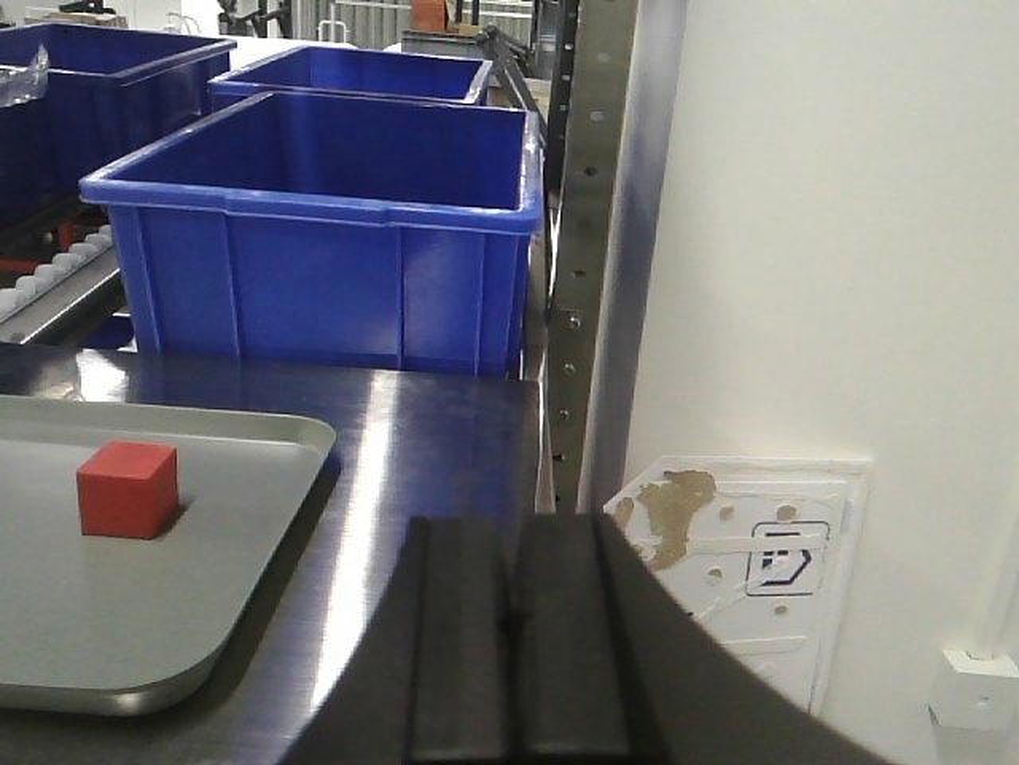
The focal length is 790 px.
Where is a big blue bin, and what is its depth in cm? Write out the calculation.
Pixel: (335, 230)
Opposite edges: (110, 214), (527, 243)
Apparent size = sqrt((527 - 110)^2 + (243 - 214)^2) = 418 px
Actual size ≈ 31.6 cm
Depth = focal length * actual size / apparent size = 790 * 31.6 / 418 = 59.7 cm
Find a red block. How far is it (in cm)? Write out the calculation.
Pixel: (129, 478)
Opposite edges: (127, 442), (127, 536)
Apparent size = 536 - 442 = 94 px
Actual size ≈ 4.6 cm
Depth = focal length * actual size / apparent size = 790 * 4.6 / 94 = 38.7 cm
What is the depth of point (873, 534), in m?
0.933
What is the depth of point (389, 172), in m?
1.003
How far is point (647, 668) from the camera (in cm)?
7.7
